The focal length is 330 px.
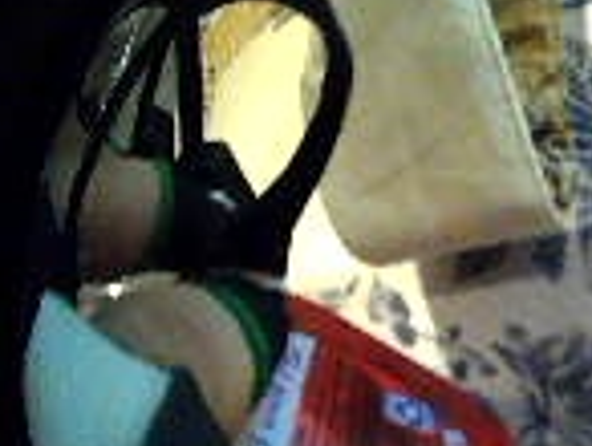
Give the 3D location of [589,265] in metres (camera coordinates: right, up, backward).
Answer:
(0.095, -0.011, -0.079)

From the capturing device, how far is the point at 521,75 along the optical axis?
0.300 feet

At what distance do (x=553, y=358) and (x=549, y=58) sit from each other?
119mm

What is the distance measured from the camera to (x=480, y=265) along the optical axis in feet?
0.381

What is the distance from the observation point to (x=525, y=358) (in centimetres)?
10.7

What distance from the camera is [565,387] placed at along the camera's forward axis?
0.093 m

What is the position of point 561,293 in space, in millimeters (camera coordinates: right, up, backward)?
(92, -24, -89)

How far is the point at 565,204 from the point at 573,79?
0.146 feet

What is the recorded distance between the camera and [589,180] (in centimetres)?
7.6

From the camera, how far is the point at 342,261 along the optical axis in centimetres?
18.4

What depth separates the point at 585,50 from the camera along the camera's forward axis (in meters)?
0.072

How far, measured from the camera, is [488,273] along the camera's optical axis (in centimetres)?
11.4

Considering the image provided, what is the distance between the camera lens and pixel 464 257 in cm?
12.2

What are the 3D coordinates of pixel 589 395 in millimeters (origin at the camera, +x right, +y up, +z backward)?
(112, -72, -83)
